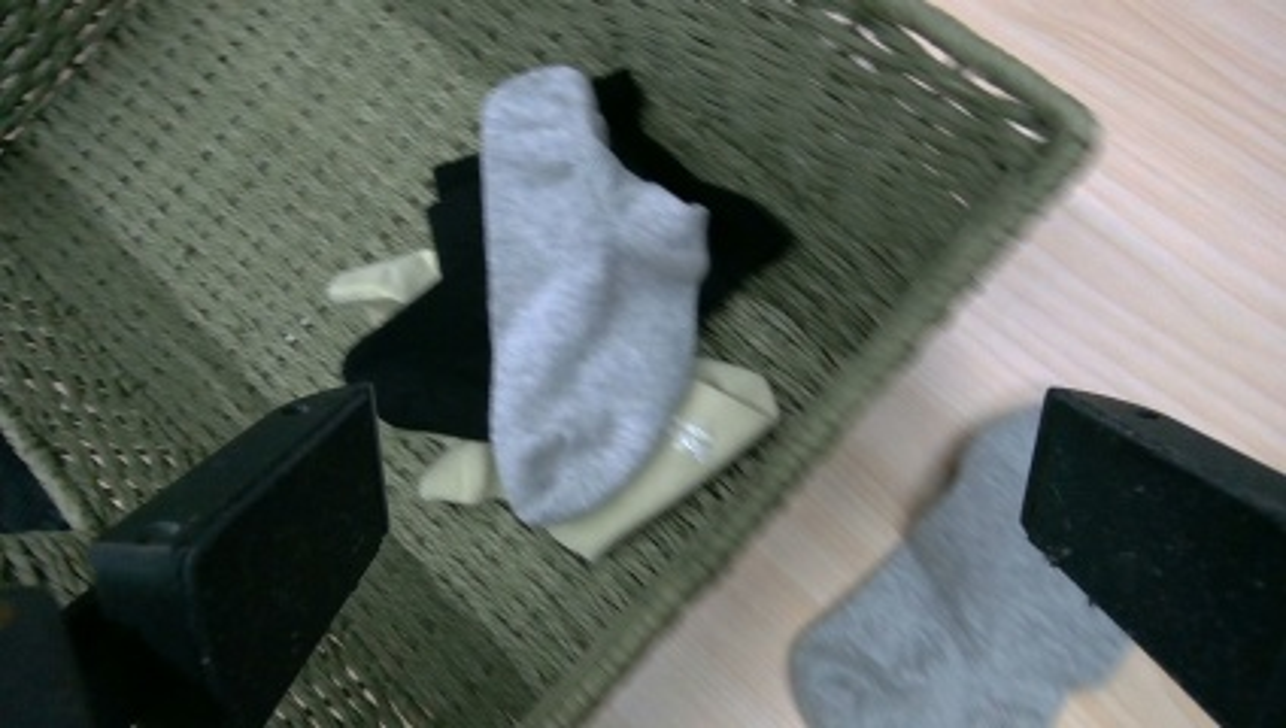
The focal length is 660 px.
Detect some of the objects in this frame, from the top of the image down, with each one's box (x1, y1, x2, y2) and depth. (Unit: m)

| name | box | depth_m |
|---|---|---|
| green woven basket | [0, 0, 1092, 728] | 0.305 |
| gray sock | [482, 67, 707, 525] | 0.215 |
| black sock | [343, 73, 792, 440] | 0.218 |
| beige sock | [328, 249, 440, 325] | 0.214 |
| beige sock | [419, 361, 779, 561] | 0.230 |
| gray sock | [792, 410, 1128, 728] | 0.229 |

